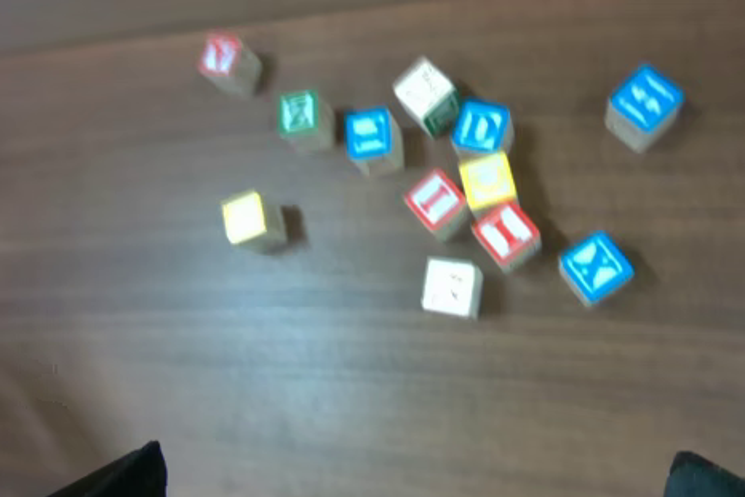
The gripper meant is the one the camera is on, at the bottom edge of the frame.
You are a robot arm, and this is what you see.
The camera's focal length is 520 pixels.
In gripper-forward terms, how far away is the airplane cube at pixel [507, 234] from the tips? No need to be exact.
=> 22 centimeters
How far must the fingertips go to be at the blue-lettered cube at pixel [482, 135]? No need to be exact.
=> 26 centimeters
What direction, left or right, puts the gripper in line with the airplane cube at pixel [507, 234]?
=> right
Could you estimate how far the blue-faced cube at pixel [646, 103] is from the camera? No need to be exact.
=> 30 centimeters
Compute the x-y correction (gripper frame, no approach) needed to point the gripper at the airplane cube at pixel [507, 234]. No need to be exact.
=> right: 5 centimeters, then down: 3 centimeters
